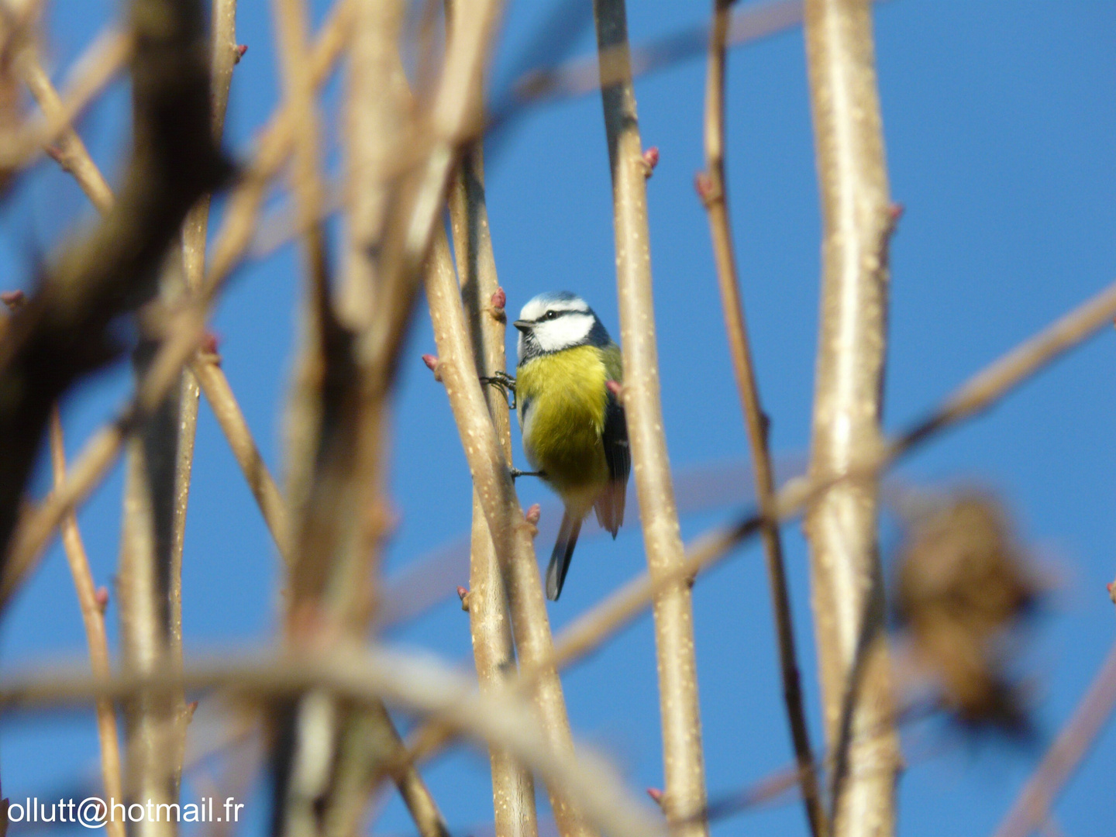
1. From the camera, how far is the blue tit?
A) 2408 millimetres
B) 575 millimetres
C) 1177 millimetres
B)
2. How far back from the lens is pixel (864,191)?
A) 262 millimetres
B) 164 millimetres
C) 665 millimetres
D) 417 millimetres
A)
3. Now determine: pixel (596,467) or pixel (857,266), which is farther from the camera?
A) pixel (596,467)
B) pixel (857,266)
A)
